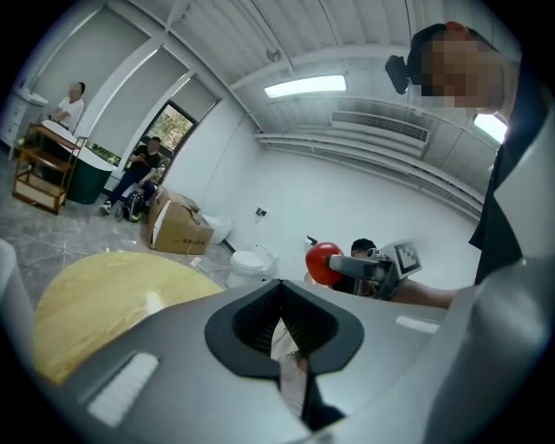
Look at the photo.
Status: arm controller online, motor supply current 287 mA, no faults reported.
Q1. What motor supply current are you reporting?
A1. 287 mA

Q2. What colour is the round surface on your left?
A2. Yellow

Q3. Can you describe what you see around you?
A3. I'm in a white-walled room with a ceiling light, a toilet and a cardboard box on the grey tiled floor. Several people are around, including one close by on the right and others further back. Near me there is a round yellow surface and a red rounded object.

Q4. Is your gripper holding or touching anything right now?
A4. I can't see clearly whether my gripper is holding or touching anything.

Q5. distance from camera to the apple at (323,263)? Reply in plain English.
A5. Seen from the camera, the apple at (323,263) lies at a depth of 0.20 m.

